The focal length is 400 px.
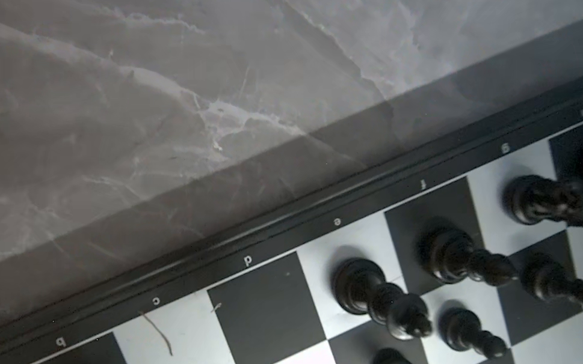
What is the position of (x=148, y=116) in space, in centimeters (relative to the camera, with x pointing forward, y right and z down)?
(15.4, -5.5, -2.3)

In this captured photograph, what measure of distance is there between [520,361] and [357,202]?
0.10 meters

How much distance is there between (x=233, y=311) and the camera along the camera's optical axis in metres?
0.14

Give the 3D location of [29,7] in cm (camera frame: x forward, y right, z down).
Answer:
(14.4, -9.4, -5.8)

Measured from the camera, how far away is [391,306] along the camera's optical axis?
11.6 cm

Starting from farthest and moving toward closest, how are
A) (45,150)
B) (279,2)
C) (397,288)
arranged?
1. (279,2)
2. (45,150)
3. (397,288)

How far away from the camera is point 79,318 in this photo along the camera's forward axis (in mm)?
128

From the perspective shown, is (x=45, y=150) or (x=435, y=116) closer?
(x=45, y=150)

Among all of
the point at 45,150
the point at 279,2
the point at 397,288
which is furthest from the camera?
the point at 279,2

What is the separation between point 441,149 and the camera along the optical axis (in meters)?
0.16

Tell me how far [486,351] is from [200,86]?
0.14m

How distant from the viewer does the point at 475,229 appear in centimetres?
16.5

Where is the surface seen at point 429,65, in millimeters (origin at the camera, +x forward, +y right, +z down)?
(181, 55, -44)

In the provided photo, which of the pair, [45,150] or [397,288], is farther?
[45,150]

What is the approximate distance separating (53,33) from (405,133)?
0.14 meters

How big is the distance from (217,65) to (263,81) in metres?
0.02

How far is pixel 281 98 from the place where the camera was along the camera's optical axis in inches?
6.56

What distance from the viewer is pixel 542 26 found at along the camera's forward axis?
0.19 m

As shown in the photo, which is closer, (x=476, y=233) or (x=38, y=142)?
(x=38, y=142)

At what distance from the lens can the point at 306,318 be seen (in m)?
0.15

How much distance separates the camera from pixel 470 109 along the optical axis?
7.33 inches

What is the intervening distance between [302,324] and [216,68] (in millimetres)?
97

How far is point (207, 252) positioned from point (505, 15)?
0.507ft
